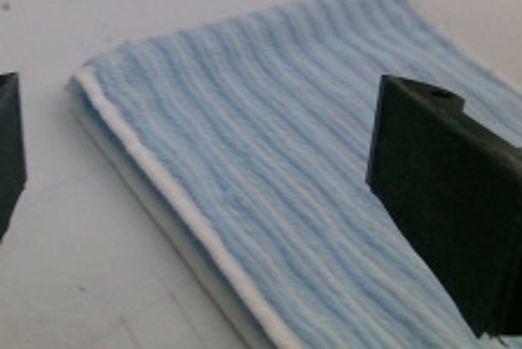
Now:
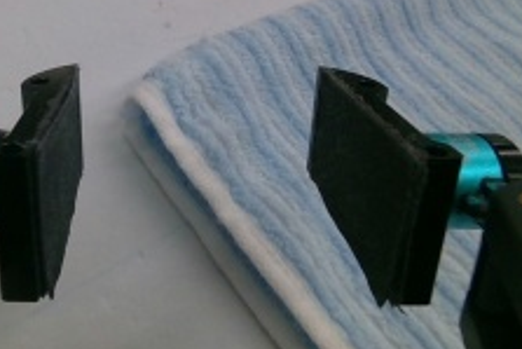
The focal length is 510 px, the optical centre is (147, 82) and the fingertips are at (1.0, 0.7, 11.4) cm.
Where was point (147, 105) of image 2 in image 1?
[83, 82]
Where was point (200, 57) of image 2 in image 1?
[123, 52]
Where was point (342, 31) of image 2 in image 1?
[237, 41]
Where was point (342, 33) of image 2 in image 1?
[237, 43]
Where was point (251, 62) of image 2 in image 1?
[162, 57]
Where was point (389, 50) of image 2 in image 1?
[277, 56]
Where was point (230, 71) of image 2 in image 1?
[145, 62]
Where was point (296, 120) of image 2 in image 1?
[195, 98]
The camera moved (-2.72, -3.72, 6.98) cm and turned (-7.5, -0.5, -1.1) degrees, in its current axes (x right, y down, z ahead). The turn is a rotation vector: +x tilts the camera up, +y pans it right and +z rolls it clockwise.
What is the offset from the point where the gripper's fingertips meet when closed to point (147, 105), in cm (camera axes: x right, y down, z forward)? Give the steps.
Match in image 1: (83, 82)
Lens distortion: small
With the camera's turn undone = (83, 82) rotated by (7.5, 0.5, 1.1) degrees = (88, 14)
Shift in y = 14 - 105 = -91 px
Pixels from centre = 14 - 82 = -68 px
Depth = (focal length · move down - pixels from centre · move ahead) / shift = (510 · (-3.72) - (-68) · 6.98) / (-91) = (-1897.2 - (-474.64)) / (-91) = -1422.56 / (-91) = 15.6 cm
Right of the camera = (x - centre x) · depth / focal length = (147 - 147) · 15.6 / 510 = 0.0 cm
Down from the camera = (y - centre y) · depth / focal length = (105 - 82) · 15.6 / 510 = 0.7 cm
From the fingertips = (right, down, depth) - fingertips = (0.0, 0.7, 15.6) - (1.0, 0.7, 11.4) = (-1.0, 0.0, 4.2) cm
Between the fingers? no
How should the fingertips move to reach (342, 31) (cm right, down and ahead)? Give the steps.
Match in image 1: (237, 41)
Lens distortion: small
With the camera's turn undone = (237, 41) rotated by (7.5, 0.5, 1.1) degrees = (245, -26)
Shift in x = 245 - 342 = -97 px
Pixels from centre = 245 - 147 = 98 px
Depth = (focal length · move right - pixels from centre · move ahead) / shift = (510 · (-2.72) - 98 · 6.98) / (-97) = (-1387.2 - 684.04) / (-97) = -2071.24 / (-97) = 21.4 cm
Right of the camera = (x - centre x) · depth / focal length = (342 - 147) · 21.4 / 510 = 8.2 cm
Down from the camera = (y - centre y) · depth / focal length = (31 - 82) · 21.4 / 510 = -2.1 cm
From the fingertips = (right, down, depth) - fingertips = (8.2, -2.1, 21.4) - (1.0, 0.7, 11.4) = (7.2, -2.8, 10.0) cm
Between the fingers? no
